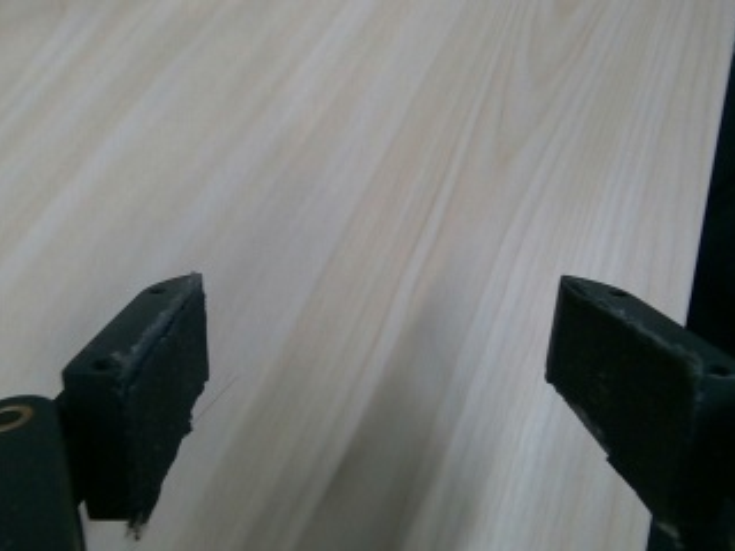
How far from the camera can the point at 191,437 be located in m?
0.123

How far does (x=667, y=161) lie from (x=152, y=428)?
0.185 meters

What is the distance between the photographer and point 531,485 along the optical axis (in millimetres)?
131

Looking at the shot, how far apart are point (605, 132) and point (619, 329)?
12.9 centimetres

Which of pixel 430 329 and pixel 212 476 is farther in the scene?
pixel 430 329

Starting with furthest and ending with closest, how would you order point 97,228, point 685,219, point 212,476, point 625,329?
point 685,219
point 97,228
point 212,476
point 625,329

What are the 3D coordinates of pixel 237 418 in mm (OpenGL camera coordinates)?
(-34, -37, -127)

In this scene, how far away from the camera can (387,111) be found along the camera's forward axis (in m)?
0.174

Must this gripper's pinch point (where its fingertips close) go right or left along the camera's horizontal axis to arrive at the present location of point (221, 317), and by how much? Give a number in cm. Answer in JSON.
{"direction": "left", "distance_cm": 4.3}

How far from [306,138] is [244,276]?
53 mm

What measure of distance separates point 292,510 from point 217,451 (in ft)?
0.078

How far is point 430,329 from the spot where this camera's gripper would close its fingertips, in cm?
3.5

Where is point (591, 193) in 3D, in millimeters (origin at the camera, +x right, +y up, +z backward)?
(74, 27, -171)

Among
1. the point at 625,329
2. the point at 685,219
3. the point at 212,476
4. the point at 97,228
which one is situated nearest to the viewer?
the point at 625,329

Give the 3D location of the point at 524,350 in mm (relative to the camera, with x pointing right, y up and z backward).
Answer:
(45, -21, -145)

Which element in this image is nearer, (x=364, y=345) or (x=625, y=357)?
(x=625, y=357)

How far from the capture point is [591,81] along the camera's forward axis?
0.192m

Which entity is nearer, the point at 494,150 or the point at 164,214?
the point at 164,214

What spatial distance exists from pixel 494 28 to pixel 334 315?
0.135 meters

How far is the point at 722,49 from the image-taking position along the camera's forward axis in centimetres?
20.9

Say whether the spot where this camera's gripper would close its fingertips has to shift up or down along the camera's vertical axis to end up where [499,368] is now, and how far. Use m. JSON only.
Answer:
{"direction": "down", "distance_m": 0.018}

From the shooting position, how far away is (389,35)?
0.618 ft

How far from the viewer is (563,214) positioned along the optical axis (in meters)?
0.166

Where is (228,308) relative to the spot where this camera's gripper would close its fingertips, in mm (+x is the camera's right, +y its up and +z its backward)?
(-41, -2, -24)

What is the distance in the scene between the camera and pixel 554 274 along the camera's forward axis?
156mm

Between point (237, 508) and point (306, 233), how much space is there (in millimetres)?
78

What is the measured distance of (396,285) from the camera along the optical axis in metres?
0.148
